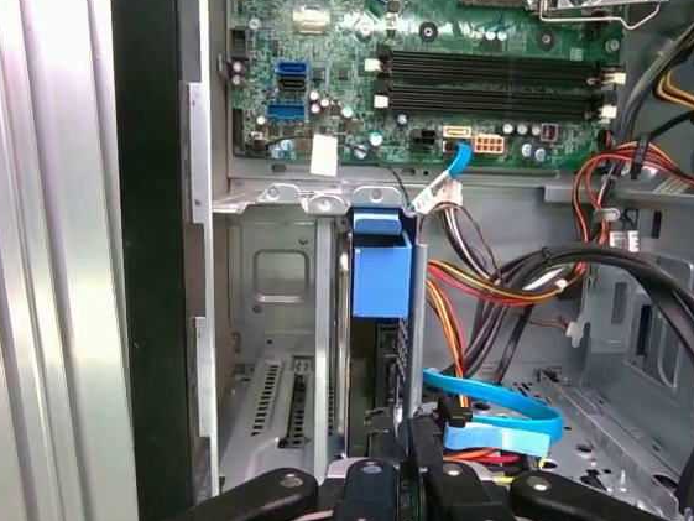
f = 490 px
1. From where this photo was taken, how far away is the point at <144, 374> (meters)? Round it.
0.16
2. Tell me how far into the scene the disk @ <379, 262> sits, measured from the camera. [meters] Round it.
0.18
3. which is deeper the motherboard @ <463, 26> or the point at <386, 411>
motherboard @ <463, 26>
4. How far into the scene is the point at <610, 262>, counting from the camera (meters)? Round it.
0.26
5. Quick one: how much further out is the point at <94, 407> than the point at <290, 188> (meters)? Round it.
0.18
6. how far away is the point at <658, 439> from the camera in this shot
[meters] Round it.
0.27
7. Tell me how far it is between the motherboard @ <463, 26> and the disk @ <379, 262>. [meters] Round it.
0.20
